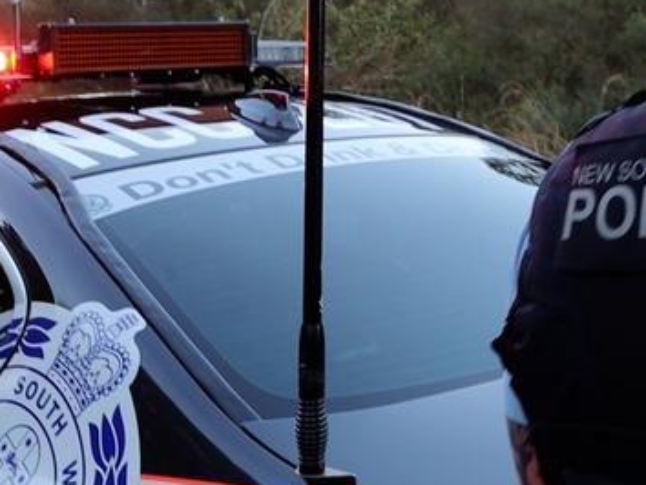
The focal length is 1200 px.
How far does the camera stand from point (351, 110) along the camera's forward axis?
2.82m

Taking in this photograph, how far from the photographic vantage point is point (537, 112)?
11.5 meters

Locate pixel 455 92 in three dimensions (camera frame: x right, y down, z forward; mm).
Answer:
(1628, -1860, 14890)

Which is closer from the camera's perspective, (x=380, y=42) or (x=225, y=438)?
(x=225, y=438)

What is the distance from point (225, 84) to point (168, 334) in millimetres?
1497

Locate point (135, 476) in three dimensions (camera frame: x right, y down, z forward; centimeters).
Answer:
(-26, 32, 163)

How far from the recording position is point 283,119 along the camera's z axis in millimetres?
2494

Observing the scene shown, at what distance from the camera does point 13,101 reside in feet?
8.60

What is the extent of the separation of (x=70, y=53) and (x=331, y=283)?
86 cm

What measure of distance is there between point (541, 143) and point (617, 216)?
30.8 feet

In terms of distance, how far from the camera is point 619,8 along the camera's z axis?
14.1 meters

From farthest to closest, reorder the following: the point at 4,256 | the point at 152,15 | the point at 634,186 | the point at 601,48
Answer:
1. the point at 152,15
2. the point at 601,48
3. the point at 4,256
4. the point at 634,186

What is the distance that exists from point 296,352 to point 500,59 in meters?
13.3

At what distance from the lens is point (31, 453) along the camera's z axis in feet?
5.75

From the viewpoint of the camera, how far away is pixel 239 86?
3.04 m

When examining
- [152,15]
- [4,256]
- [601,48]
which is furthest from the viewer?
[152,15]

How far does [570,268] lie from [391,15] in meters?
15.3

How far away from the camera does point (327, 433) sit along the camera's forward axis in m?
1.61

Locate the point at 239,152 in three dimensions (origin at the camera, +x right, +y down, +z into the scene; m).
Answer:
(-0.16, -0.18, 2.32)

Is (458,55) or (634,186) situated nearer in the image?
(634,186)

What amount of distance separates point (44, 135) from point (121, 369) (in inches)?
27.6

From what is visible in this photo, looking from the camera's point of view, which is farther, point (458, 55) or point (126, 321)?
point (458, 55)

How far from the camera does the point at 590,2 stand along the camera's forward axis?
1420 centimetres
